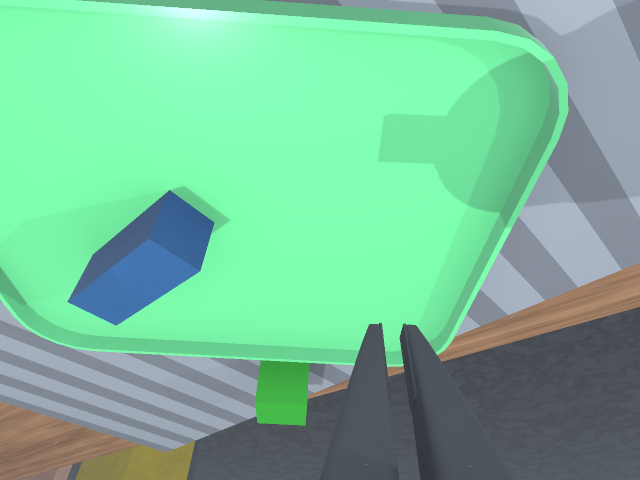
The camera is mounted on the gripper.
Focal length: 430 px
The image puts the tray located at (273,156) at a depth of 18.7 cm.
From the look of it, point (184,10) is 13.6 cm from the camera.
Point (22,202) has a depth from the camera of 21.0 cm.
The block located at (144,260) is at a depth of 19.0 cm.
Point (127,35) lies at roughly 15.2 cm from the camera.
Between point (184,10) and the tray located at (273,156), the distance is 6.6 cm.
